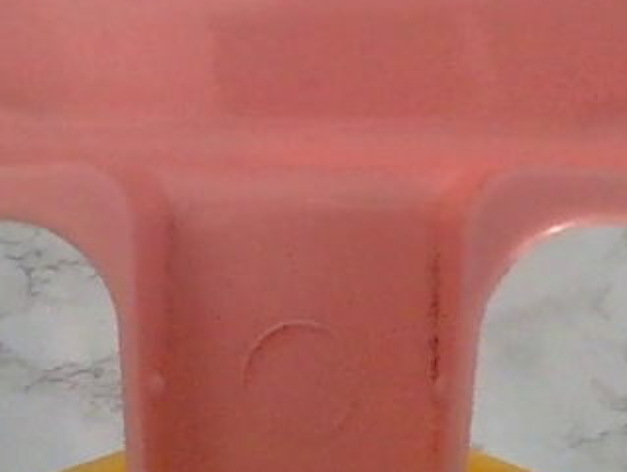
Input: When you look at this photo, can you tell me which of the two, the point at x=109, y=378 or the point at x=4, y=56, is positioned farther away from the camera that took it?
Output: The point at x=109, y=378
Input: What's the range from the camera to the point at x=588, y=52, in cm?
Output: 8.9 centimetres
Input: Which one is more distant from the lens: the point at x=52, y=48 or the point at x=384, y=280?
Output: The point at x=52, y=48
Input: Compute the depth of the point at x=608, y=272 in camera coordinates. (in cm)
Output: 40.1 centimetres
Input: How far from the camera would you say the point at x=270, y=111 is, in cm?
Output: 8.8 centimetres
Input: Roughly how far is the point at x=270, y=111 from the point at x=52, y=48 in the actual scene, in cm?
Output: 2.6 centimetres
